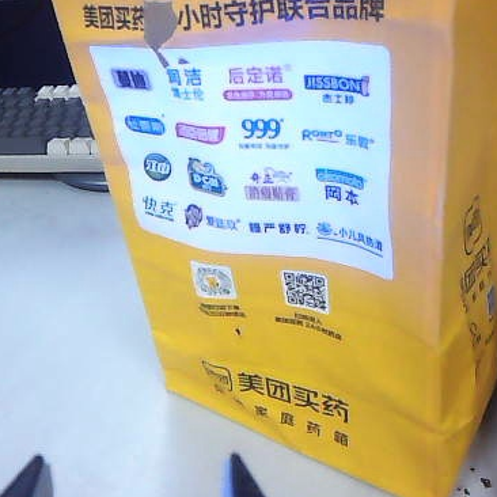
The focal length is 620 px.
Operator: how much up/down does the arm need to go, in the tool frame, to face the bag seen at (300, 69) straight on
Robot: Go 0.022 meters up.
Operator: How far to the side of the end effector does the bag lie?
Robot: Looks like 0.039 meters to the right.
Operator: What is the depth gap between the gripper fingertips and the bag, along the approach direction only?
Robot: Approximately 0.129 meters.
